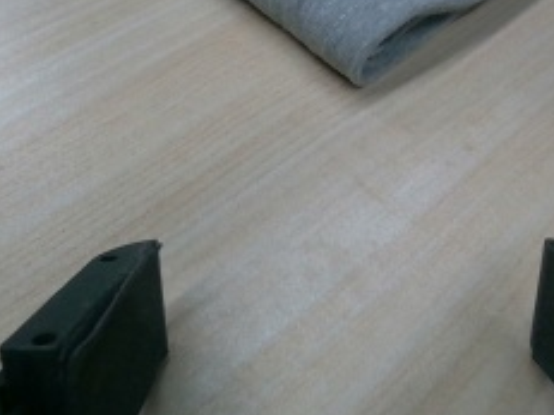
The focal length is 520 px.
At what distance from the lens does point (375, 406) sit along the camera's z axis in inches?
3.97

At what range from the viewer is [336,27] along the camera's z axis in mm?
141

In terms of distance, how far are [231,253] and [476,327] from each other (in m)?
0.057

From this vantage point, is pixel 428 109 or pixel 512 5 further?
pixel 512 5

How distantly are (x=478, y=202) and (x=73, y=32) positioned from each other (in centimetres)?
12.5

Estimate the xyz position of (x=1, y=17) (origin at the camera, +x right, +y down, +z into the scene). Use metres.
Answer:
(-0.082, -0.057, 0.163)

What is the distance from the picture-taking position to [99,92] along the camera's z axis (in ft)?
0.483

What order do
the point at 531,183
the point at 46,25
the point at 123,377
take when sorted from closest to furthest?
the point at 123,377 → the point at 531,183 → the point at 46,25

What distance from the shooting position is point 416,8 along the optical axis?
0.138 metres

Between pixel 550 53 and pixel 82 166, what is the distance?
13.8 centimetres

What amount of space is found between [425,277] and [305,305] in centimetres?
2.8

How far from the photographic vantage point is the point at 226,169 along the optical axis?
0.133m

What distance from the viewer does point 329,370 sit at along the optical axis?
0.105 metres

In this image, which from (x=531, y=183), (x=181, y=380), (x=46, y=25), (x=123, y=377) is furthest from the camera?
(x=46, y=25)

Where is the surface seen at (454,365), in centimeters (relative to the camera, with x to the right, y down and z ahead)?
(3.7, 3.3, 10.5)

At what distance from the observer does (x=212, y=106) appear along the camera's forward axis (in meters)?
0.144

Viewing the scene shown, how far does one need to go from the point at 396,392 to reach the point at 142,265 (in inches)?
2.24

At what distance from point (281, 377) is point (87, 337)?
4.9cm

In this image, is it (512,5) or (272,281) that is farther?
(512,5)

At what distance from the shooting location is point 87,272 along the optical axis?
0.080 meters

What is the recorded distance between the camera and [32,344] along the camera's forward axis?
0.062 meters

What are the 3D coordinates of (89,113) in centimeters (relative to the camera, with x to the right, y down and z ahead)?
(-4.9, -2.5, 14.3)

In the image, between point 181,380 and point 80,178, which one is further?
point 80,178
